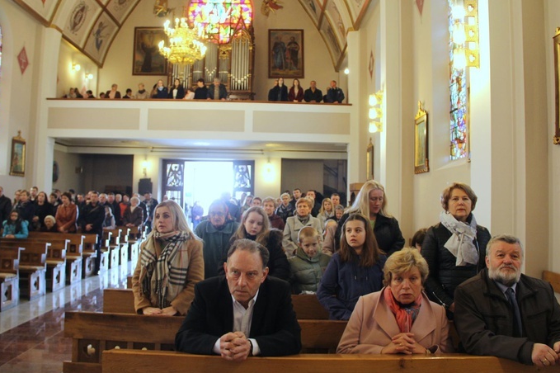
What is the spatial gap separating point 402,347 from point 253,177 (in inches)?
627

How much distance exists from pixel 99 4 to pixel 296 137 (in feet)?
26.4

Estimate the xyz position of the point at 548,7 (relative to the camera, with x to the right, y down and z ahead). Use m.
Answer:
(2.46, -1.63, 4.47)

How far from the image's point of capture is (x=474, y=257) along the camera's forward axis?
3136 mm

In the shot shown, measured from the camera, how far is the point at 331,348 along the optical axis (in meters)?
3.03

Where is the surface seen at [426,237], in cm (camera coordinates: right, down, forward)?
(99, 34, 332)

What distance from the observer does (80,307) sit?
21.8ft

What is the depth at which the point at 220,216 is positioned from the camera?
4.44 meters

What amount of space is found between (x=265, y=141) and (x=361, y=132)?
265 cm

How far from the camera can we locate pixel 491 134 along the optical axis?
4.50 m

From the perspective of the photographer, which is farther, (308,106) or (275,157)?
(275,157)

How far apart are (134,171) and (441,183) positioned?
13.0m

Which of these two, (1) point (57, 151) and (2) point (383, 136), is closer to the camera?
(2) point (383, 136)

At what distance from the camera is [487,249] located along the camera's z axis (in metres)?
2.60

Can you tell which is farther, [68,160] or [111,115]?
[68,160]

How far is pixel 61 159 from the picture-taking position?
16440mm

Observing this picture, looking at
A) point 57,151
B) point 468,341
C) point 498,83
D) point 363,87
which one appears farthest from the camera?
point 57,151

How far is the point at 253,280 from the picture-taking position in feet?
7.79

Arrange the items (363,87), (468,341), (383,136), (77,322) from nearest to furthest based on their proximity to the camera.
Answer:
(468,341), (77,322), (383,136), (363,87)

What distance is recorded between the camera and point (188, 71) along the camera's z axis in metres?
17.1

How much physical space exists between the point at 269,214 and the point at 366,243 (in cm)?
358

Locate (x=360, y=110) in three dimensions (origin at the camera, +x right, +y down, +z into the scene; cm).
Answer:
(217, -205, 1326)

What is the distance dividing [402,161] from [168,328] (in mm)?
6135
